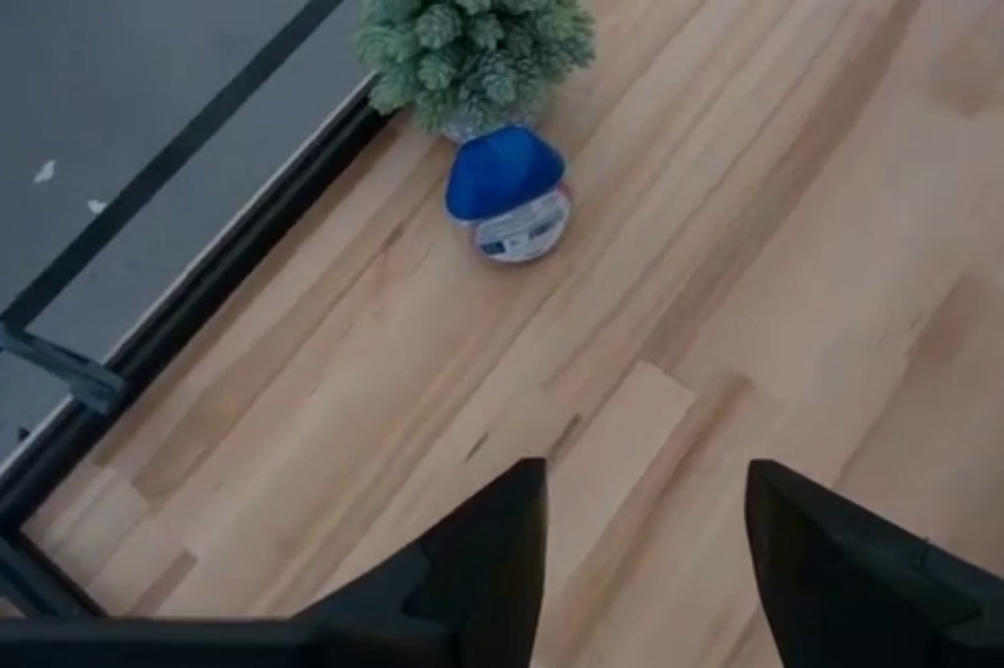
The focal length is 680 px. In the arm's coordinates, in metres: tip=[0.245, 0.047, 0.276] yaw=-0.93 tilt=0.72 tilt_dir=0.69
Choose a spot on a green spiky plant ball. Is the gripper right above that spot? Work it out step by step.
Green spiky plant ball: at (470, 55)
Spot straight below the gripper: (636, 603)
Gap right in the picture ≈ -0.090 m
Gap up in the picture ≈ 0.291 m
Picture right, in the arm's axes = (cos(yaw), sin(yaw)) = (cos(-0.93), sin(-0.93)) = (0.598, -0.802)
Picture up, in the arm's axes = (-sin(yaw), cos(yaw)) = (0.802, 0.598)
Move = gap right × picture right + gap up × picture up = -0.090 × (0.598, -0.802) + 0.291 × (0.802, 0.598) = (0.180, 0.246) m
Target = tip + move = (0.245, 0.047) + (0.180, 0.246) = (0.425, 0.293) m
Length of the move = √(0.180² + 0.246²) = 0.305 m
Lined up (within 0.02 m)? 0.305 ≥ 0.02, so no
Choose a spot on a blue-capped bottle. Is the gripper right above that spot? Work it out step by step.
Blue-capped bottle: at (508, 195)
Spot straight below the gripper: (636, 603)
Gap right in the picture ≈ -0.067 m
Gap up in the picture ≈ 0.207 m
Picture right, in the arm's axes = (cos(yaw), sin(yaw)) = (cos(-0.93), sin(-0.93)) = (0.598, -0.802)
Picture up, in the arm's axes = (-sin(yaw), cos(yaw)) = (0.802, 0.598)
Move = gap right × picture right + gap up × picture up = -0.067 × (0.598, -0.802) + 0.207 × (0.802, 0.598) = (0.126, 0.178) m
Target = tip + move = (0.245, 0.047) + (0.126, 0.178) = (0.371, 0.225) m
Length of the move = √(0.126² + 0.178²) = 0.218 m
Lined up (within 0.02 m)? 0.218 ≥ 0.02, so no
